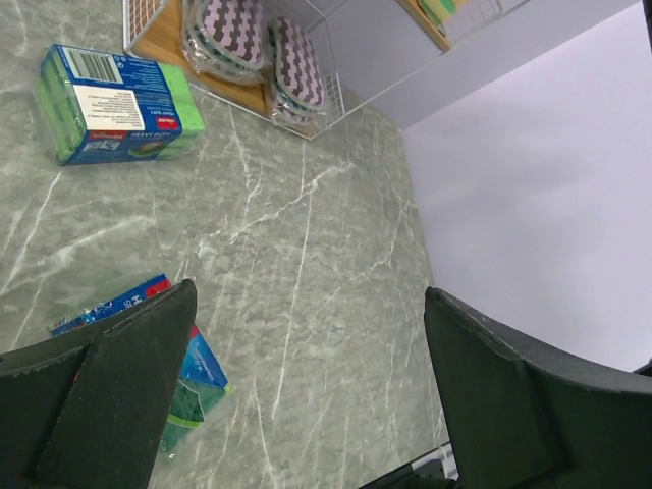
I need to know whether the blue-green sponge pack at (112, 107) is less than 8.5in from the hand's fingertips.
no
